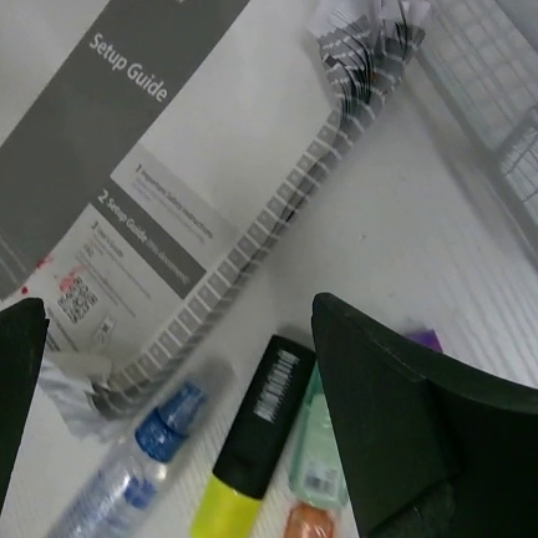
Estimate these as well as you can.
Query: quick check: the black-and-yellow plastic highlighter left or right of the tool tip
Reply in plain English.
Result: Aligning the TCP with the black-and-yellow plastic highlighter requires a shift to the right.
